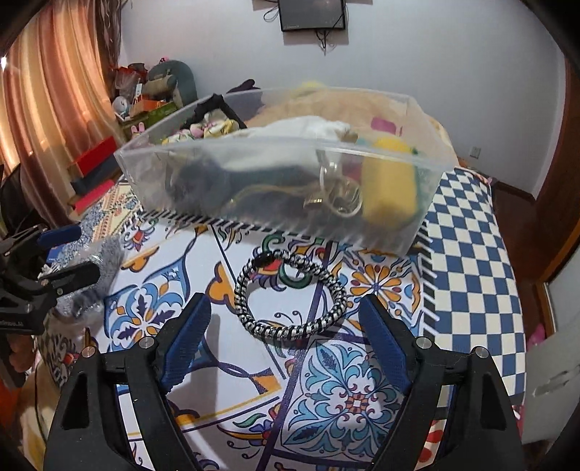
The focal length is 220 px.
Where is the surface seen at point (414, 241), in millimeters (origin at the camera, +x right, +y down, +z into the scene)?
(95, 1, 144)

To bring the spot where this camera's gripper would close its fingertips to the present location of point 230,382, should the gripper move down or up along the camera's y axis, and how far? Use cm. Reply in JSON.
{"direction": "down", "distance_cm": 3.7}

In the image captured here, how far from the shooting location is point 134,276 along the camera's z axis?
153 millimetres

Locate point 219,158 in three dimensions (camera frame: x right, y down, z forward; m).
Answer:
(-0.040, -0.050, 0.128)

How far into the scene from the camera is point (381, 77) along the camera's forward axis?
1.04m

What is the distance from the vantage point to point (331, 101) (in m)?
0.21

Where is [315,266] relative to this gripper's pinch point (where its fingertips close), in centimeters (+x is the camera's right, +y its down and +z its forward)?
(1.8, -2.1, 0.4)

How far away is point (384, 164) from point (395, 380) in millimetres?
91

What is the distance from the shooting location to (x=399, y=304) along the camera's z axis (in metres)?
0.12

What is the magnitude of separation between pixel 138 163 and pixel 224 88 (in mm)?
1655

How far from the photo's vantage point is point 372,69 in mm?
1020

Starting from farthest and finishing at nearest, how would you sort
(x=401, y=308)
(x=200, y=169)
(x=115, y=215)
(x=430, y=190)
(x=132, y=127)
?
(x=132, y=127)
(x=115, y=215)
(x=200, y=169)
(x=401, y=308)
(x=430, y=190)

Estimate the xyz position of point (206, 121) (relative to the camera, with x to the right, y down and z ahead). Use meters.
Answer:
(-0.085, -0.130, 0.213)

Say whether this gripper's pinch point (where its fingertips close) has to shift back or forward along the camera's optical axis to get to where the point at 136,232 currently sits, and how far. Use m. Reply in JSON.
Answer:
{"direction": "forward", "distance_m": 0.063}

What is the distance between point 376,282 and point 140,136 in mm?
243

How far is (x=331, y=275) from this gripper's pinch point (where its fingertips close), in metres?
0.03

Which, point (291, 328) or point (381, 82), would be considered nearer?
point (291, 328)

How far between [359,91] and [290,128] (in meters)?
0.10

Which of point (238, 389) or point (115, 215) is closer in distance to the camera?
point (238, 389)

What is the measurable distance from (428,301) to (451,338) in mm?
29

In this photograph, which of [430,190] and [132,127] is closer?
[430,190]

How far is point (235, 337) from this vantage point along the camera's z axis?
4.50 inches

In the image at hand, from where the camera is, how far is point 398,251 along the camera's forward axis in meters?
0.14

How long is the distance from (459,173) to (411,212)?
16.8cm

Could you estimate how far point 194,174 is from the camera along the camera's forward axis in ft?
0.49

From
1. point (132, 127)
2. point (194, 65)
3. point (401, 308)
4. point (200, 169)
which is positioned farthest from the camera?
point (194, 65)

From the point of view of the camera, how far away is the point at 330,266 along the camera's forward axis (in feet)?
0.46
